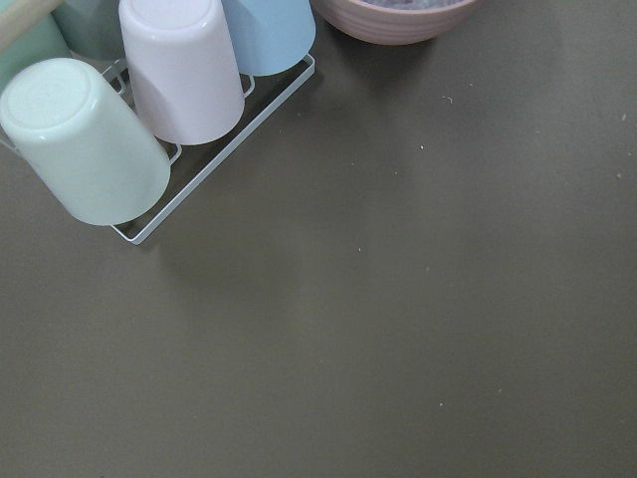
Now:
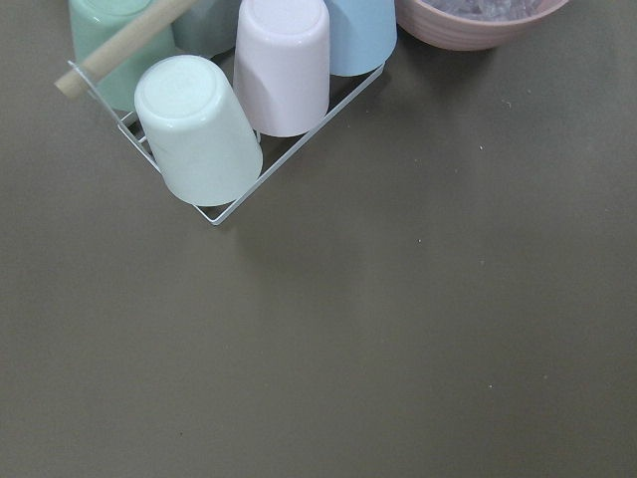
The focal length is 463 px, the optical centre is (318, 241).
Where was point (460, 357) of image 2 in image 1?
[407, 374]
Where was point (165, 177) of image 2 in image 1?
[55, 196]
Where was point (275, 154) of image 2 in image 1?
[197, 165]
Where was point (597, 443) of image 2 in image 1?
[560, 460]
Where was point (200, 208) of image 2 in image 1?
[116, 227]
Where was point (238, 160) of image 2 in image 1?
[132, 173]
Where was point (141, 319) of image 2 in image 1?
[56, 352]
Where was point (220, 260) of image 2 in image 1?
[142, 282]
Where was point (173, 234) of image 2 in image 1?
[90, 257]
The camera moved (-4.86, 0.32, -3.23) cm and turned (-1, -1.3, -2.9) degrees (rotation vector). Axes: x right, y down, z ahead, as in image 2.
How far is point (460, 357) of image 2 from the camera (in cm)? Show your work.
In image 1: (407, 374)
Lens distortion: small
Corrected for the turn = (407, 374) rotated by (1, 1.3, 2.9) degrees = (411, 370)
Shift in x = 411 - 460 = -49 px
Pixels from centre = 411 - 318 = 93 px
Depth = (focal length * move right - pixels from centre * move ahead) / shift = (463 * (-4.86) - 93 * (-3.23)) / (-49) = (-2250.18 - (-300.39)) / (-49) = -1949.79 / (-49) = 39.8 cm
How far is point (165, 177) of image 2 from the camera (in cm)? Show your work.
In image 1: (55, 196)
Lens distortion: small
Corrected for the turn = (55, 196) rotated by (1, 1.3, 2.9) degrees = (71, 176)
Shift in x = 71 - 165 = -94 px
Pixels from centre = 71 - 318 = -247 px
Depth = (focal length * move right - pixels from centre * move ahead) / shift = (463 * (-4.86) - (-247) * (-3.23)) / (-94) = (-2250.18 - 797.81) / (-94) = -3047.99 / (-94) = 32.4 cm
